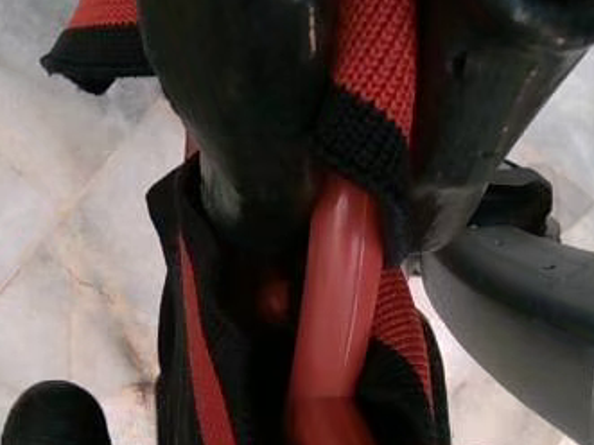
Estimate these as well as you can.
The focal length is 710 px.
<question>Give me the direct distance from the spot at column 559, row 354 to the spot at column 356, row 302. [centimeters]</question>
<answer>27</answer>
<question>Ranking the spot at column 2, row 352 and the spot at column 356, row 302 by distance from the camera, which comes out farther?</question>
<answer>spot at column 2, row 352</answer>
<question>If I'm looking through this camera, how far away is the spot at column 532, row 151, in centimeters?</question>
<answer>83</answer>
